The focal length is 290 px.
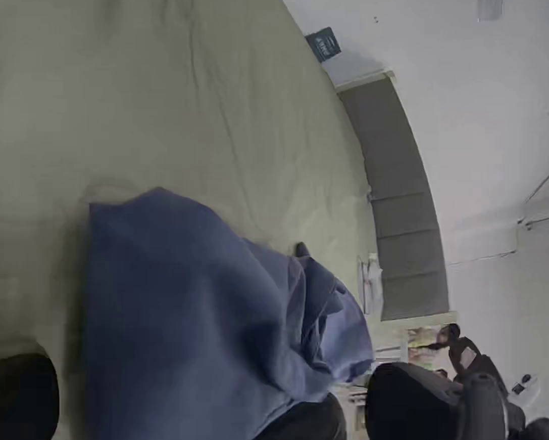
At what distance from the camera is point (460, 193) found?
2120 mm

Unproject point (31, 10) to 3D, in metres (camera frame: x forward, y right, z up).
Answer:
(0.073, -0.103, 0.100)

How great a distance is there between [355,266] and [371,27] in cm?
109.9

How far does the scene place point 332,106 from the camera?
0.978 meters

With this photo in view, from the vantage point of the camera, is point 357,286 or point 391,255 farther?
point 391,255

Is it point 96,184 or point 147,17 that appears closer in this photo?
point 96,184

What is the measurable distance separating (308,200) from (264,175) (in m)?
0.143

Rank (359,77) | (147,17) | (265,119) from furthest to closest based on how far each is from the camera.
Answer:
(359,77), (265,119), (147,17)

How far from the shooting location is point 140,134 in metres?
0.133

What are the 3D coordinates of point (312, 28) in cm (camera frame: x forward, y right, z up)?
(111.1, 21.1, 85.2)

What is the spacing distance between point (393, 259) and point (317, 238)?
811 millimetres

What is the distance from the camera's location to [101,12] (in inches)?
4.47

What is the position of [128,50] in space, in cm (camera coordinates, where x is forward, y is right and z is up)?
(13.1, -7.8, 9.9)

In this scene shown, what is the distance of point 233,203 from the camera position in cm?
20.9

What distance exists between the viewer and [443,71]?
4.507 ft

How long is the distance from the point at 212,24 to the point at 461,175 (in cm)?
241.4

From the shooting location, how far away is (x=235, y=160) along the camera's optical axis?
225mm

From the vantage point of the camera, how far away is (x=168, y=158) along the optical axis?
0.150 meters

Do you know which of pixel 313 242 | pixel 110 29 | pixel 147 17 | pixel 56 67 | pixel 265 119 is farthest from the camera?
pixel 313 242

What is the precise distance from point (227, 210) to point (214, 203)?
1.5cm

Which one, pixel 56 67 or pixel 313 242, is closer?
pixel 56 67

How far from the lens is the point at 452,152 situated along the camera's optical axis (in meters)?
1.950

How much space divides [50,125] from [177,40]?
13.5cm
